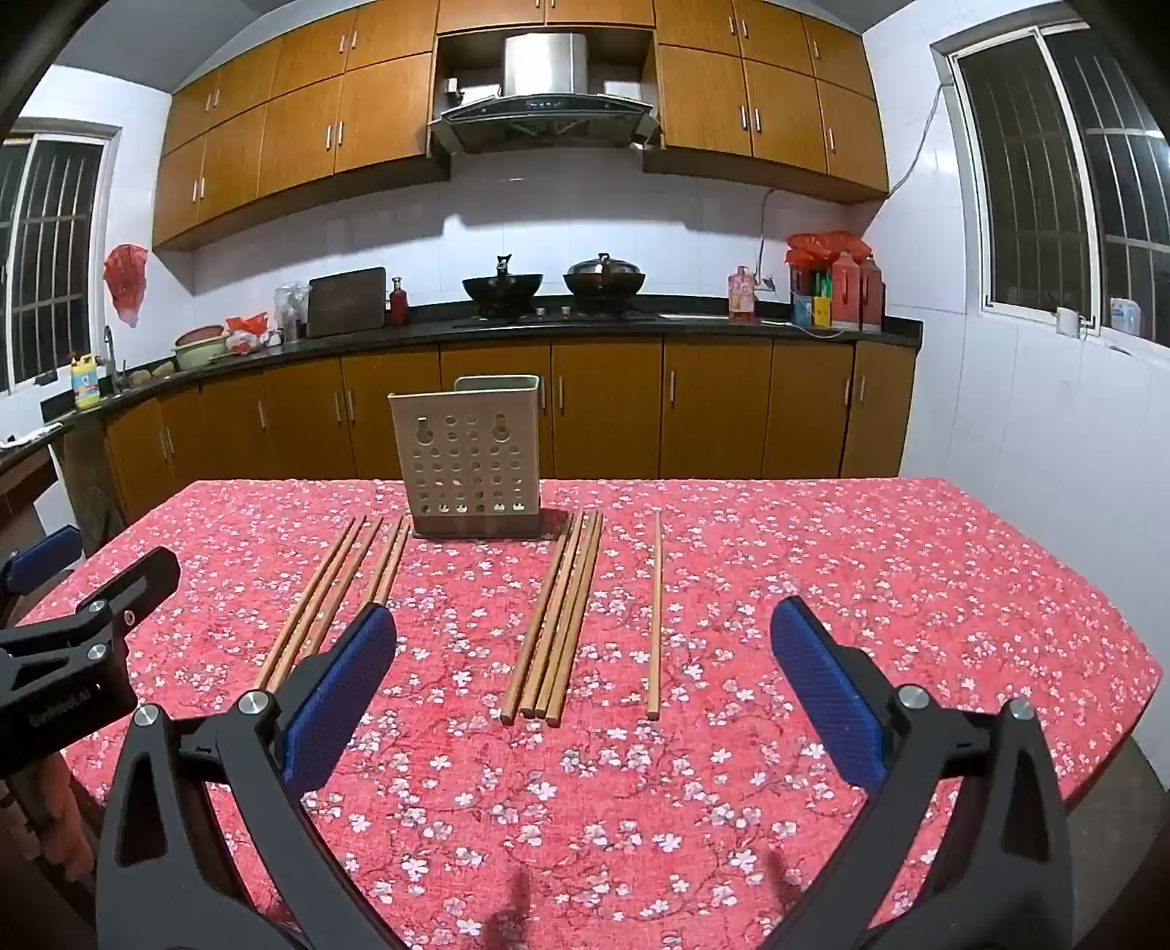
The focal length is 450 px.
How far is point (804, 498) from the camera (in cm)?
50.2
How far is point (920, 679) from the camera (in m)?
0.218
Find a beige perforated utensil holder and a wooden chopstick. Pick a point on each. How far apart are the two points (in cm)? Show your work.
Beige perforated utensil holder: pixel (469, 446), depth ≈ 38.8 cm
Wooden chopstick: pixel (550, 575), depth ≈ 35.7 cm
Gap across the image ≈ 12.9 cm
Depth gap = 38.8 - 35.7 = 3.1 cm
Straight-line distance = √(gap across the image² + depth gap²) = √(12.9² + 3.1²) = 13.3 cm
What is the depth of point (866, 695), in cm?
6.7
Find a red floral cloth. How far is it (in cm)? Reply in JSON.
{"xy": [607, 829], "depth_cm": 16.2}
